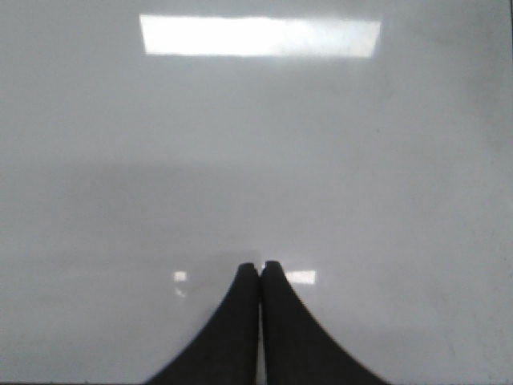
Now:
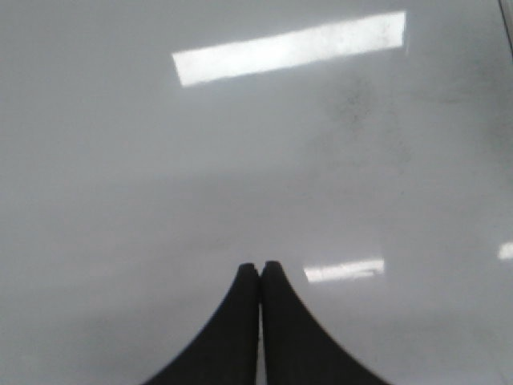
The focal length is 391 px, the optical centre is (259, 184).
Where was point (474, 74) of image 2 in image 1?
[467, 30]
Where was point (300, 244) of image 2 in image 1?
[257, 174]
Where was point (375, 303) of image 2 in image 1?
[327, 250]
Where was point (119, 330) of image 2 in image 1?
[23, 238]
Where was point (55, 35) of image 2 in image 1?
out of view
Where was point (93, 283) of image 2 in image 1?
[0, 178]
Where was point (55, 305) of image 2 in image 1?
out of view
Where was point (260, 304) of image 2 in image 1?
on the gripper
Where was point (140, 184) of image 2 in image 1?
[82, 72]
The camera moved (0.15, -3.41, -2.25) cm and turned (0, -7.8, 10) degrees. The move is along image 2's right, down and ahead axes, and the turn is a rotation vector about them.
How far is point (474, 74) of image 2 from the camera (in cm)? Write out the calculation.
In image 1: (467, 30)
Lens distortion: small
Without the rotation = (467, 30) rotated by (0, 7.8, -10) degrees = (507, -24)
Disparity in y = -24 - 74 = -98 px
Pixels from centre = -24 - 184 = -208 px
Depth = (focal length * move down - pixels from centre * move ahead) / disparity = (391 * (-3.41) - (-208) * (-2.25)) / (-98) = (-1333.31 - 468) / (-98) = -1801.31 / (-98) = 18.4 cm
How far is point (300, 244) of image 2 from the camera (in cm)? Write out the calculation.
In image 1: (257, 174)
Lens distortion: small
Without the rotation = (257, 174) rotated by (0, 7.8, -10) degrees = (309, 170)
Disparity in y = 170 - 244 = -74 px
Pixels from centre = 170 - 184 = -14 px
Depth = (focal length * move down - pixels from centre * move ahead) / disparity = (391 * (-3.41) - (-14) * (-2.25)) / (-74) = (-1333.31 - 31.5) / (-74) = -1364.81 / (-74) = 18.4 cm
